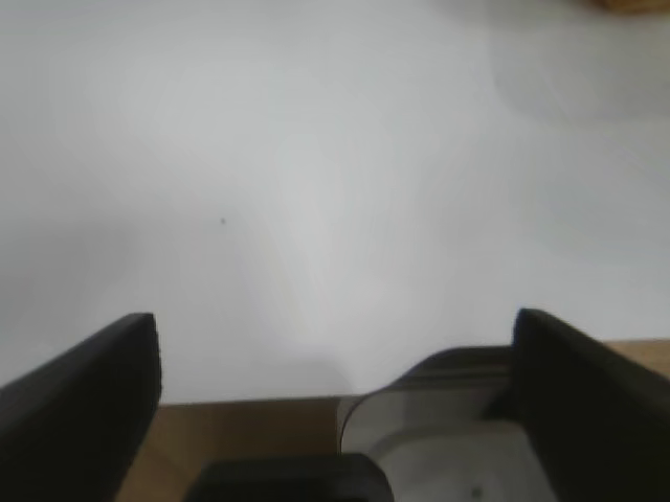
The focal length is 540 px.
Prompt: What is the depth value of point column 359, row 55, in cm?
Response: That's 29.7 cm.

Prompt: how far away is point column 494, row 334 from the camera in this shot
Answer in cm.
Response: Point column 494, row 334 sits about 28.9 cm away.

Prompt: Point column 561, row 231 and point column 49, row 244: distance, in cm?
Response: Roughly 26.9 cm.

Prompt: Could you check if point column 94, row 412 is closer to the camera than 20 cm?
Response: Yep

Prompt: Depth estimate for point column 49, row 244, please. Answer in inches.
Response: About 10.7 in.

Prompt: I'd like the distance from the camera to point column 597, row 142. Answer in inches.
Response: I'd say 12.1 in.

